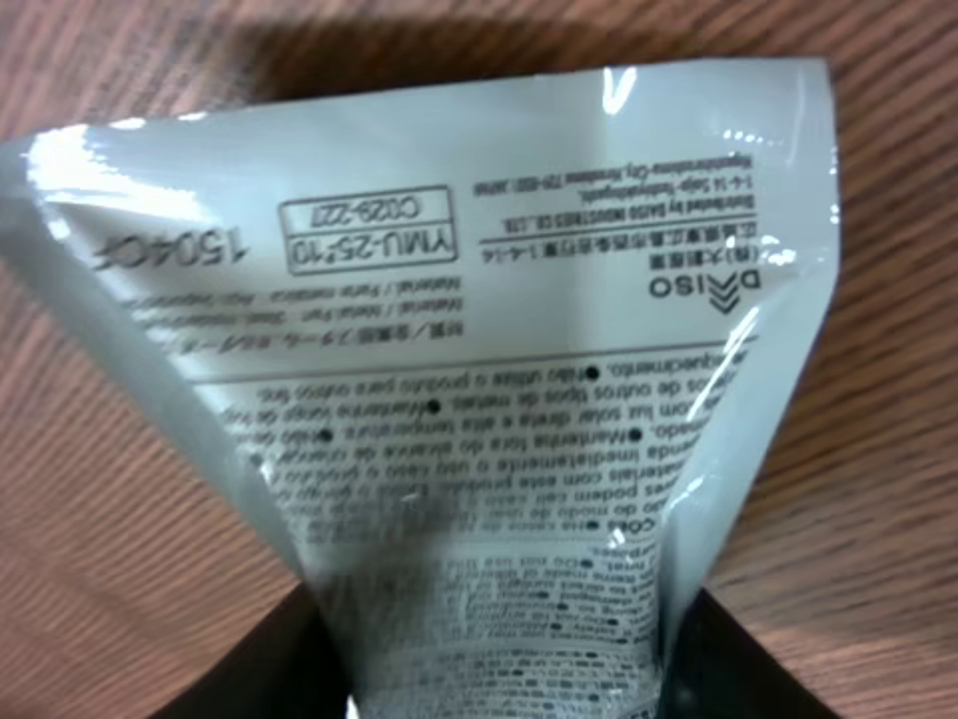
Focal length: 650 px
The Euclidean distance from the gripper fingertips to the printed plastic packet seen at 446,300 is 0.052 m.
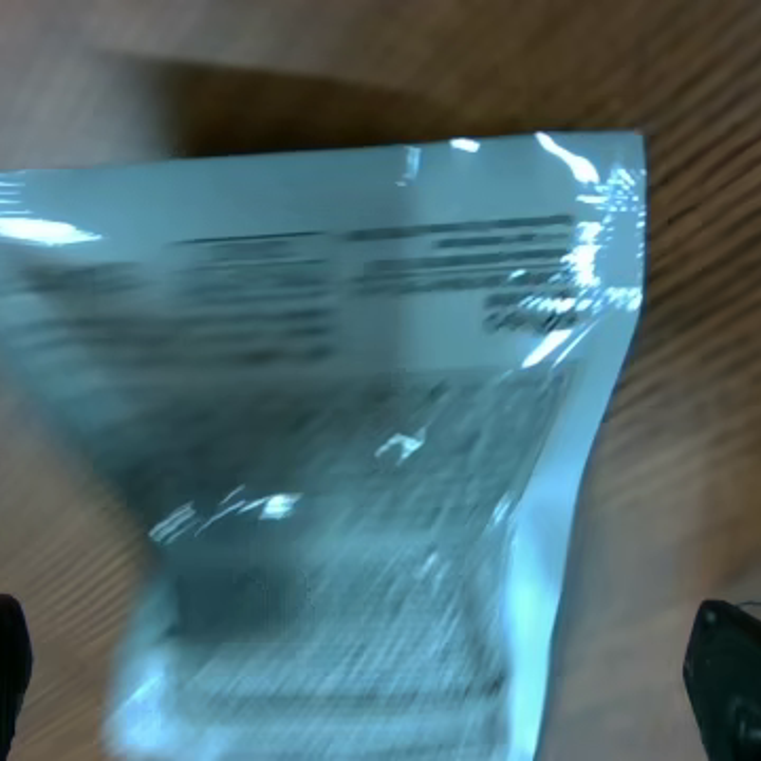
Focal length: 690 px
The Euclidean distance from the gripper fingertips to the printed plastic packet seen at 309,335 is 0.042 m.
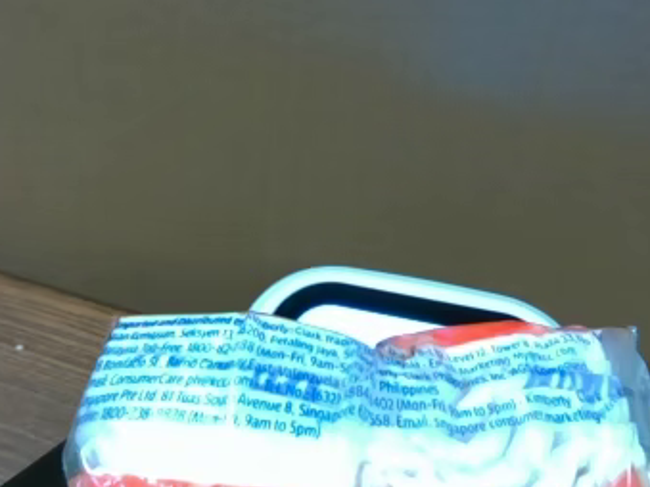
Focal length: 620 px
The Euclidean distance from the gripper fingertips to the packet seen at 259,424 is 0.035 m.
